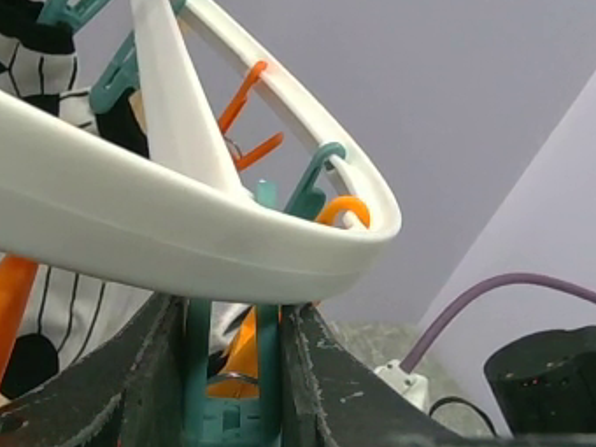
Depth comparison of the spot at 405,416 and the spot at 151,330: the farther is the spot at 151,330.
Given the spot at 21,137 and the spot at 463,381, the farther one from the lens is the spot at 463,381.
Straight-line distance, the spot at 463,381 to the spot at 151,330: 39.7 inches.
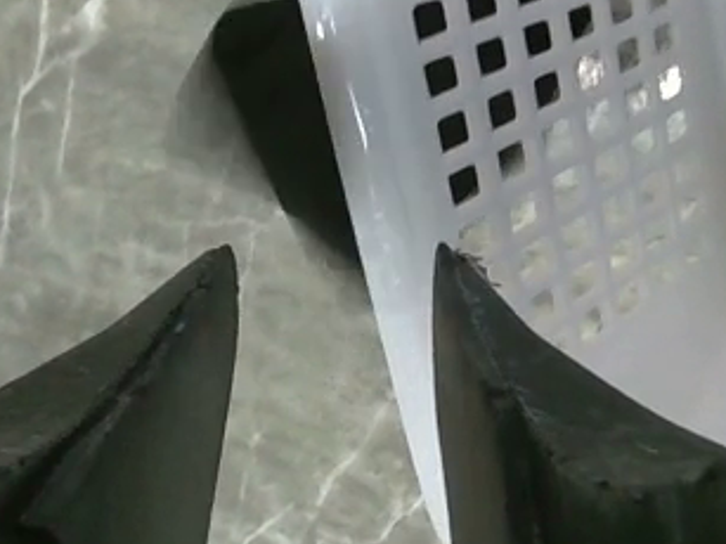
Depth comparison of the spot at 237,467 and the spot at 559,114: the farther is the spot at 237,467.
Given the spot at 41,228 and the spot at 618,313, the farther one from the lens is the spot at 41,228.
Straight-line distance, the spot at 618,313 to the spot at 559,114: 1.8 inches.
